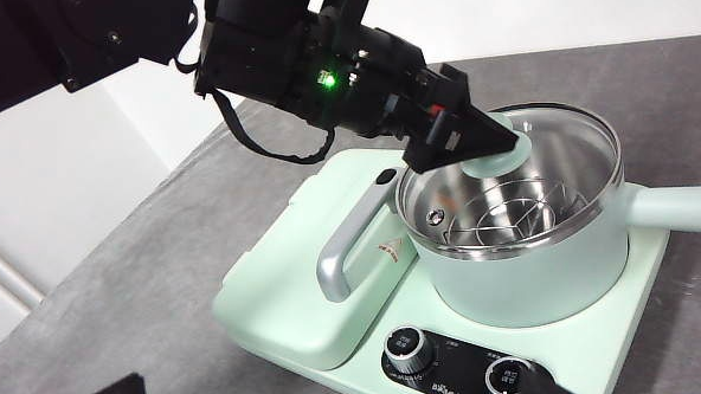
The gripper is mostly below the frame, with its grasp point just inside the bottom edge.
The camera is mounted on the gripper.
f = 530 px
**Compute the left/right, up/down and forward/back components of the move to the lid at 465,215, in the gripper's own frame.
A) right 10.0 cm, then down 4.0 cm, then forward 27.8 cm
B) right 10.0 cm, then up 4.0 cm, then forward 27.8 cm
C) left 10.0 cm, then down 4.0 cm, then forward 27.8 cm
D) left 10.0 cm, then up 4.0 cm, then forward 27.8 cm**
A

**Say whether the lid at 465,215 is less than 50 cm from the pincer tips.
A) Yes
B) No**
A

